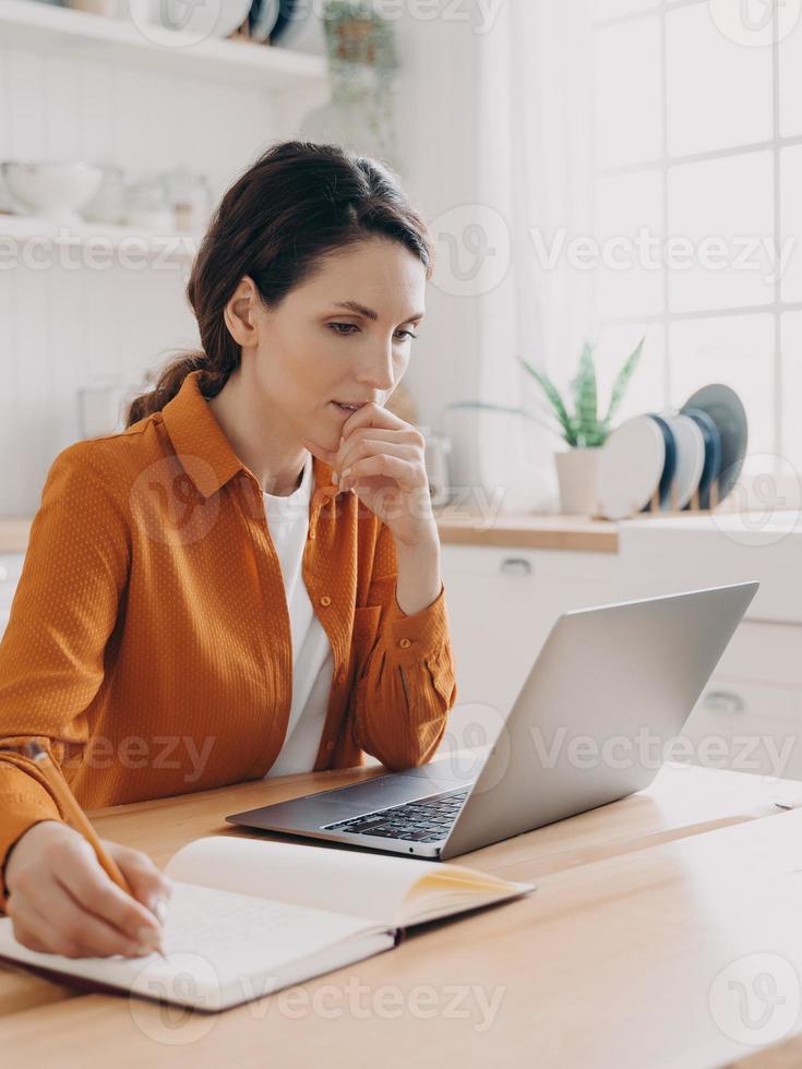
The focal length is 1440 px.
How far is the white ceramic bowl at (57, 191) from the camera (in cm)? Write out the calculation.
Endpoints: (1, 181), (102, 182)
True size ≈ 22.2 cm
Size in the image = √((102 − 1)² + (182 − 181)²) = 101 px
Distance from the camera = focal length × true size / size in the image = 1440 × 22.2 / 101 = 316.5 cm
